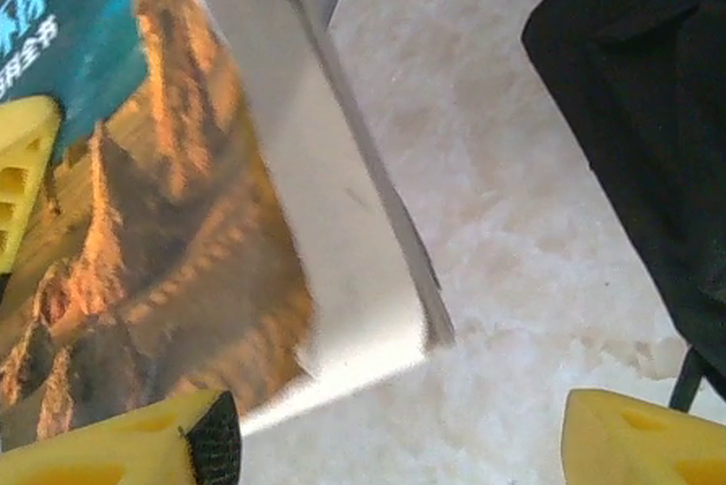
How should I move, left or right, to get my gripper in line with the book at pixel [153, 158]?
Left.
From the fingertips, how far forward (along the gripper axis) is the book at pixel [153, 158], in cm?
~10.5cm.
